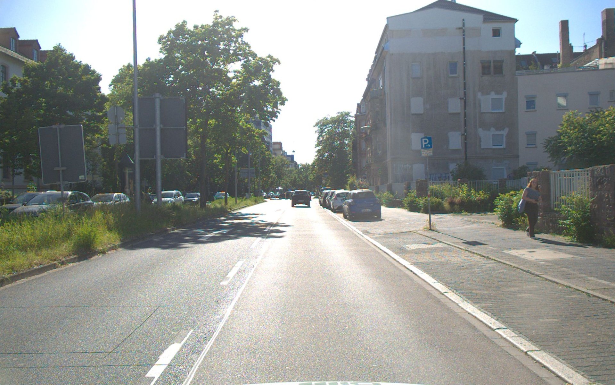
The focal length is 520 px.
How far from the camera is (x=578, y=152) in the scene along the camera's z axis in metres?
29.0

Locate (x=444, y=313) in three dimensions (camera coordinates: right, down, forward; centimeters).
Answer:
(168, 151, 658)

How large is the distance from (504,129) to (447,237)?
42.5 meters

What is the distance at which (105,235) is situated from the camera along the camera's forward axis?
44.5 ft

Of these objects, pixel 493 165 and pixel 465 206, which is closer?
pixel 465 206

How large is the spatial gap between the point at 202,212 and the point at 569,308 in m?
21.9

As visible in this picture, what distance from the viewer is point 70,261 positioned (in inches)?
423

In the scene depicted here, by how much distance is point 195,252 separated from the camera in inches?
498

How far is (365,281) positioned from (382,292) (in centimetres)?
75

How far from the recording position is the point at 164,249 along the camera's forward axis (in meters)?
13.4

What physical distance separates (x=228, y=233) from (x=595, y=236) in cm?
1139

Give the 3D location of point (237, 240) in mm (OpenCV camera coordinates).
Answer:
(-2288, 1477, 15769)

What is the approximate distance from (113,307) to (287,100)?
2819 cm

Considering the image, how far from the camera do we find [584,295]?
7.44m

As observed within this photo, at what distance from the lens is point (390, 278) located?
9.32m

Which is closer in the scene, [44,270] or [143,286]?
[143,286]

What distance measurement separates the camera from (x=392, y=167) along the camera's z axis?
2171 inches

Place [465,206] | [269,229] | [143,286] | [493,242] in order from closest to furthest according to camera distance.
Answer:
[143,286], [493,242], [269,229], [465,206]

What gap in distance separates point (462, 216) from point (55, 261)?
18366 millimetres

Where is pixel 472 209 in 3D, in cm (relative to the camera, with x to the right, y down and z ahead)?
(883, 109, 2845)

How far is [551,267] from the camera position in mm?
9464

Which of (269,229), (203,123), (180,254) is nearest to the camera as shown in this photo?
(180,254)

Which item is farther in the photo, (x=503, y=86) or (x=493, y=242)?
(x=503, y=86)
